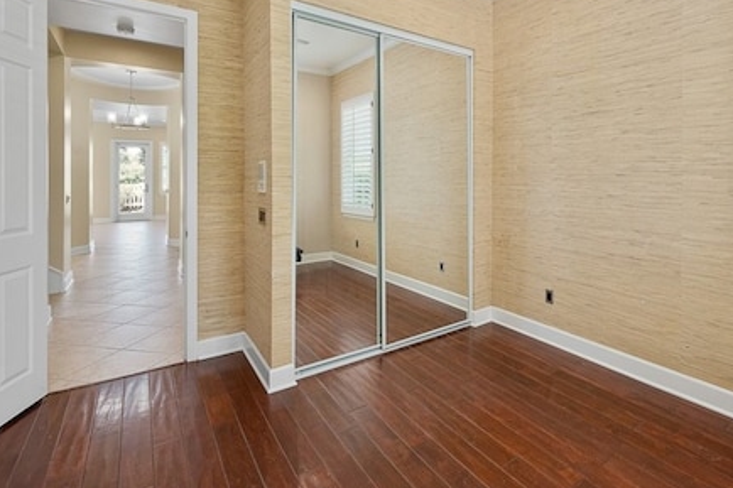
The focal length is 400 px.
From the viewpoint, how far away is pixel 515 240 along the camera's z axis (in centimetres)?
355

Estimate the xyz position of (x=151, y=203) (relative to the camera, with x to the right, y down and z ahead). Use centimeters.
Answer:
(-653, -141, 1359)

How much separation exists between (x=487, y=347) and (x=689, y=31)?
2.68 metres

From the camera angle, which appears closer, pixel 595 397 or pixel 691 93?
pixel 691 93

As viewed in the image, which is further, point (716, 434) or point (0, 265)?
point (0, 265)

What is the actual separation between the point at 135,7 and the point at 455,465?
3529 millimetres

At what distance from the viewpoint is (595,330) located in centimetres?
292

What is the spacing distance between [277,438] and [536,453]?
4.49 ft

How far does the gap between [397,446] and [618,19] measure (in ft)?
10.1

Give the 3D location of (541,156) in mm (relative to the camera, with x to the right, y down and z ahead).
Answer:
(1508, -759, 3184)

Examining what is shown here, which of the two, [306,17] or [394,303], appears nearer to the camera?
[306,17]

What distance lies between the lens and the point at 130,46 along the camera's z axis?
5.26 meters

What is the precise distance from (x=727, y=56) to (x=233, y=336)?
3934 millimetres

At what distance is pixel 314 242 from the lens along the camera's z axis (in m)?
3.16

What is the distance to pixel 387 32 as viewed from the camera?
10.0ft

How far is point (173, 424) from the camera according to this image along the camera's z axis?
2.61 metres

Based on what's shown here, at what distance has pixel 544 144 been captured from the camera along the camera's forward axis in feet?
10.3

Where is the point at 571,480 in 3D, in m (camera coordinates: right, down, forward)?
(0.97, 1.09, 1.89)

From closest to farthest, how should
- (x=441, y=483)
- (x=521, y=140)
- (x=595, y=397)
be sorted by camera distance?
(x=441, y=483), (x=595, y=397), (x=521, y=140)

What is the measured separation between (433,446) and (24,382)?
2.42m

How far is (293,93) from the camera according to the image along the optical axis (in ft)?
8.95

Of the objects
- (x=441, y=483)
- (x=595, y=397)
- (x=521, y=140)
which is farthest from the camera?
(x=521, y=140)

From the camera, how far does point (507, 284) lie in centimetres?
370
